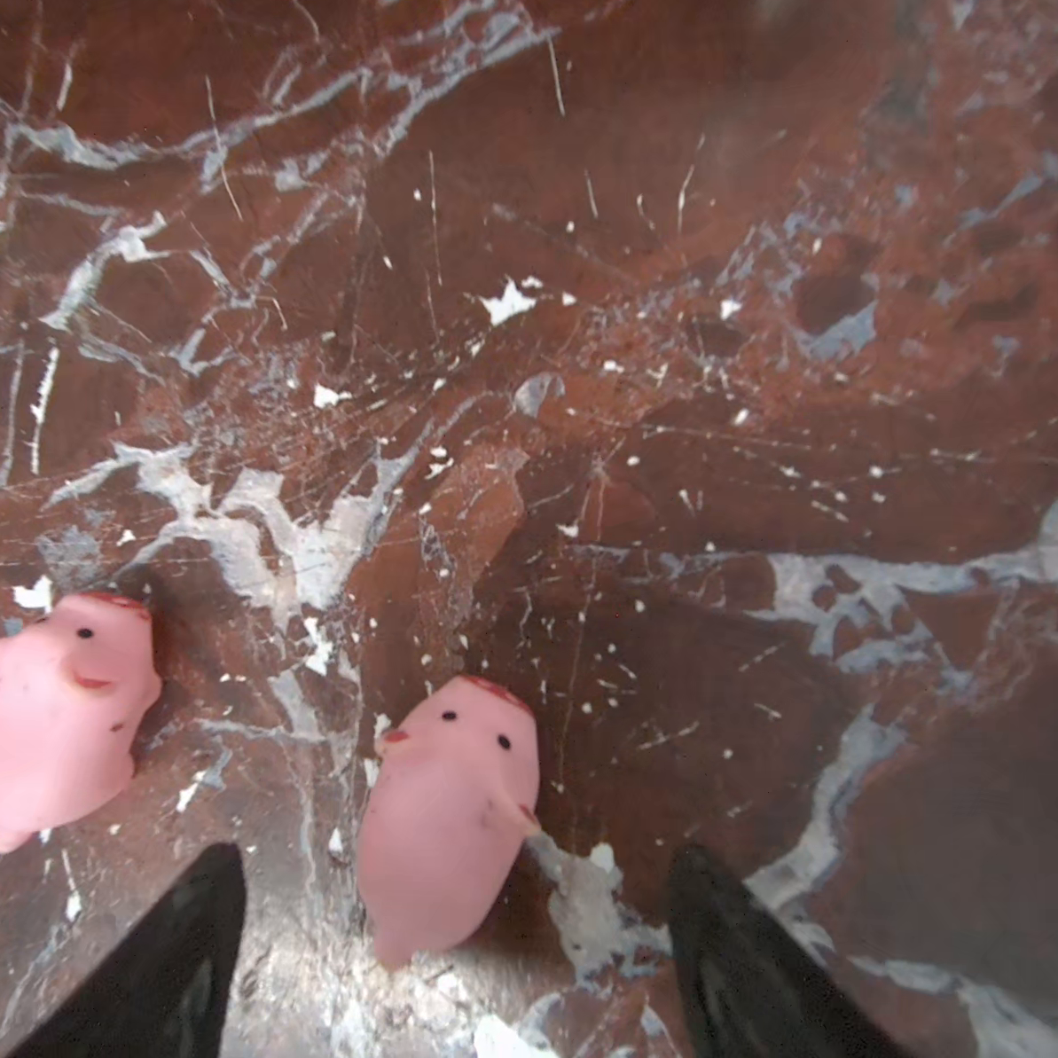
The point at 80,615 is 1.9 cm above the work surface.
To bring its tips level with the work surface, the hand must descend 3.8 cm.
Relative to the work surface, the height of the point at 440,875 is 2.5 cm.
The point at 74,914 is 0.0 cm above the work surface.
